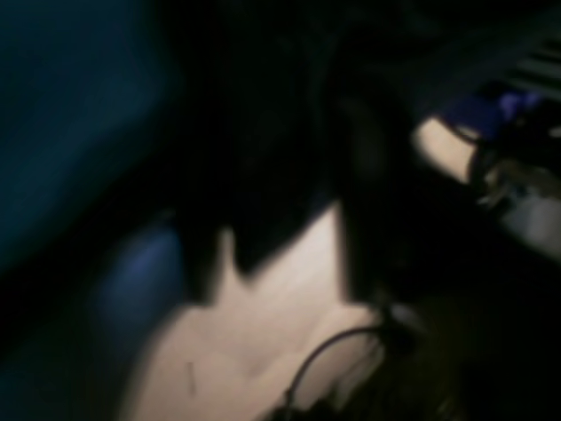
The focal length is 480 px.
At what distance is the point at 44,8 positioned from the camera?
0.074 metres

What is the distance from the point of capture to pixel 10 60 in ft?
0.247

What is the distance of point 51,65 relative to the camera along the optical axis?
79 mm

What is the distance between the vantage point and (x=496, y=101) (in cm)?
38.8

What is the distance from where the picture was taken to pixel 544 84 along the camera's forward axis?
1.095 ft

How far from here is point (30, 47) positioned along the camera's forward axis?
76mm

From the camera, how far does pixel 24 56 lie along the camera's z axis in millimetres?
76
